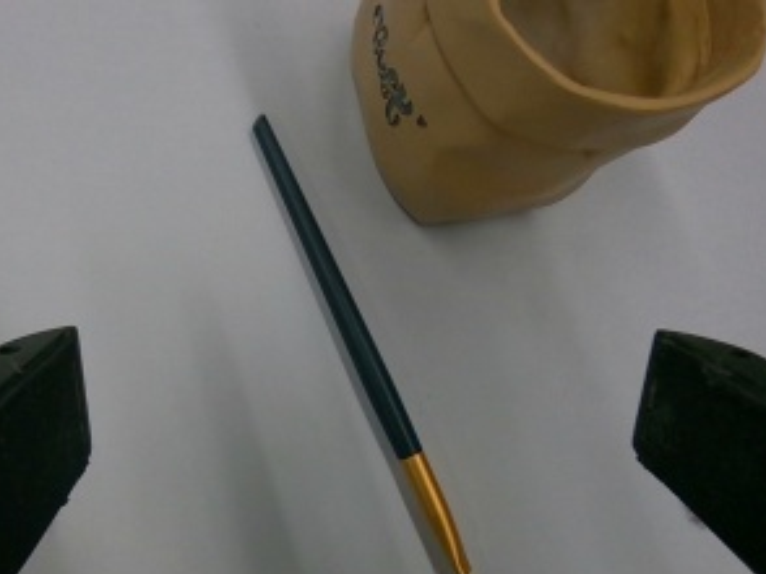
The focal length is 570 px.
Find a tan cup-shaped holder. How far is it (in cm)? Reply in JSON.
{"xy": [543, 100], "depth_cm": 10.6}
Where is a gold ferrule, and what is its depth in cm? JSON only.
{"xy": [436, 502], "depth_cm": 15.3}
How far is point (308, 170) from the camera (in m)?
0.173
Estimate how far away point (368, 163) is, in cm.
17.7
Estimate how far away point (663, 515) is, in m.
0.171
